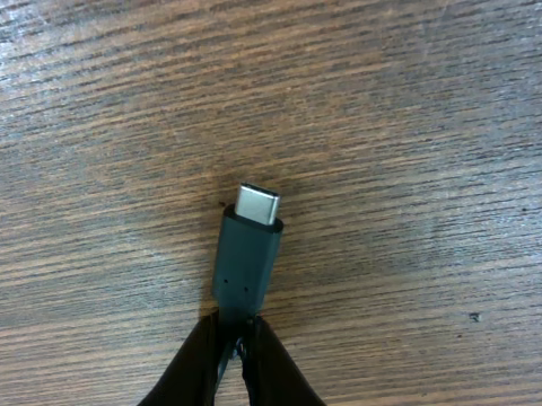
How far does the camera sit from the charger @ x=248, y=254 (m)? No need to be exact. The camera is 0.08 m from the charger @ x=248, y=254.
For this image, determine the depth of the spot at x=407, y=143. (Unit: m) No need to be exact. Approximately 0.08 m.
What's farther from the viewpoint: the spot at x=370, y=303 or the spot at x=436, y=120? the spot at x=370, y=303
Compute the depth of the spot at x=22, y=240 in camera coordinates. (Unit: m) No need to be exact. The spot at x=22, y=240 sits about 0.08 m away.
How far away from the viewer does the spot at x=142, y=188 sit (m)? No need to be exact. I'd say 0.08 m.
Are the camera and the spot at x=244, y=134 separated by more than 0.16 m? True or false? False.
Quick sanity check: the spot at x=369, y=108 more than 0.04 m out from the camera? True or false? True.
